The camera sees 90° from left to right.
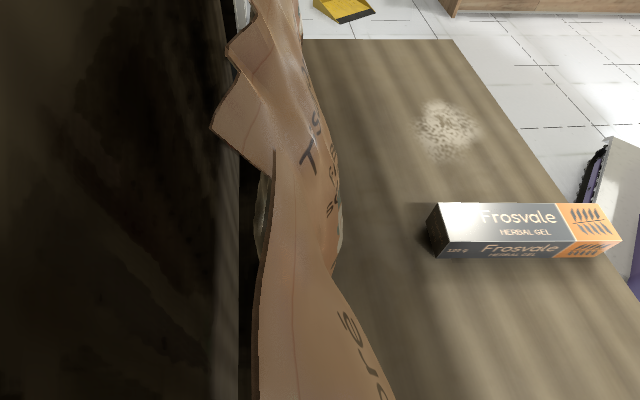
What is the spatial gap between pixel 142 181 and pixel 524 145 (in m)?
0.459

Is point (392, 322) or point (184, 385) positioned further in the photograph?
point (392, 322)

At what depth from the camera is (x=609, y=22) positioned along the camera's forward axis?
5.818 feet

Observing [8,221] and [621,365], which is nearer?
[8,221]

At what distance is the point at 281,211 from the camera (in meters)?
0.066

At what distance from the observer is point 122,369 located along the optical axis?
111 millimetres

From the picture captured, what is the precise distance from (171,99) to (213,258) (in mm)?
144

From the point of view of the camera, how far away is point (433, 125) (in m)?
0.438

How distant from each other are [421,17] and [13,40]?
189.4 centimetres

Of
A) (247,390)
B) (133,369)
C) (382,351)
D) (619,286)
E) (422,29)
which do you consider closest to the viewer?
(133,369)

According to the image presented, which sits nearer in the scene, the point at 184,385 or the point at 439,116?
the point at 184,385

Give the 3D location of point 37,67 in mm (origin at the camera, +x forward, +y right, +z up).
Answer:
(80, -70, 33)

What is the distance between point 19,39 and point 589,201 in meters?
1.179

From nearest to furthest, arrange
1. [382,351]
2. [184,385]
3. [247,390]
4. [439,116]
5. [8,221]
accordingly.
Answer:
[8,221] < [184,385] < [247,390] < [382,351] < [439,116]

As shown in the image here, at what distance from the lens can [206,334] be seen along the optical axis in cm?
23.7

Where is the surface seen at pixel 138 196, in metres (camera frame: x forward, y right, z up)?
(0.134, -0.076, 0.001)

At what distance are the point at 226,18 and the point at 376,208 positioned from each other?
1.204 ft

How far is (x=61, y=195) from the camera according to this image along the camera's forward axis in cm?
8.6

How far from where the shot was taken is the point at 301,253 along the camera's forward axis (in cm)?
7.3

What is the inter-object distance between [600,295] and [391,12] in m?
1.700

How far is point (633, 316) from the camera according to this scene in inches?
11.83

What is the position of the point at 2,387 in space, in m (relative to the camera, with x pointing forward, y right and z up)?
(0.064, -0.063, -0.037)

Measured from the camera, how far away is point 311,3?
1.635 meters
